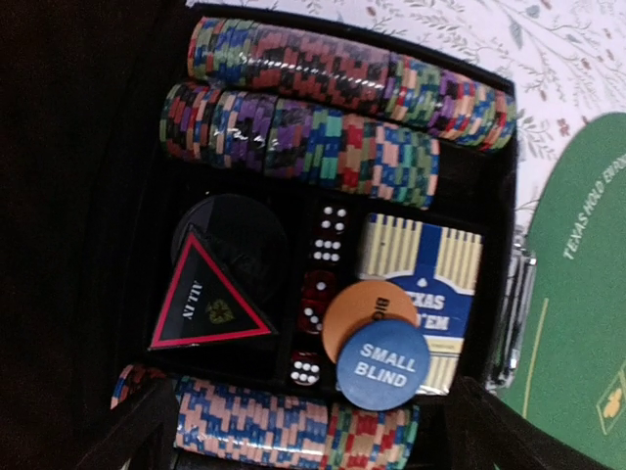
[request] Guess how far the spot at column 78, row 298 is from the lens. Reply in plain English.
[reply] The spot at column 78, row 298 appears at a camera distance of 13.0 cm.
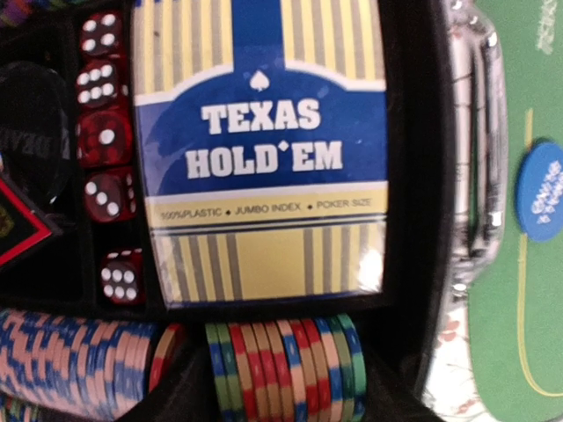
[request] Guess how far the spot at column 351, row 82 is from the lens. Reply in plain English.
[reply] The spot at column 351, row 82 appears at a camera distance of 6.9 cm.
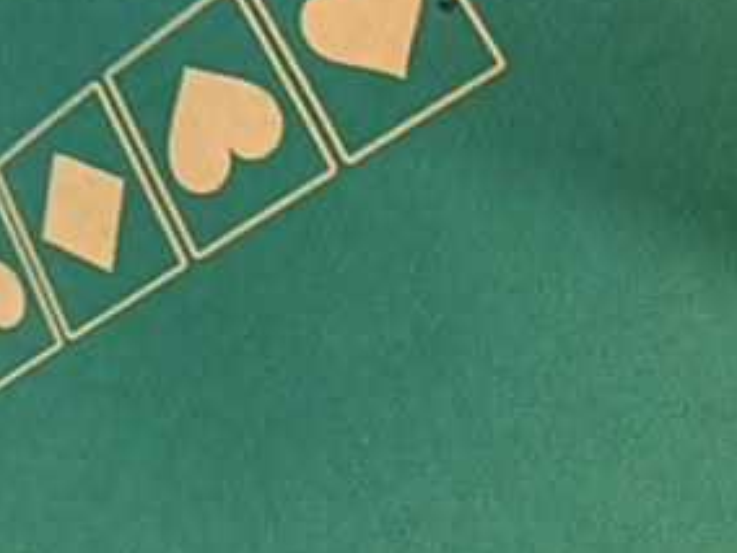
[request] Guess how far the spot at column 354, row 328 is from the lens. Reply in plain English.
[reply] The spot at column 354, row 328 appears at a camera distance of 20.2 cm.
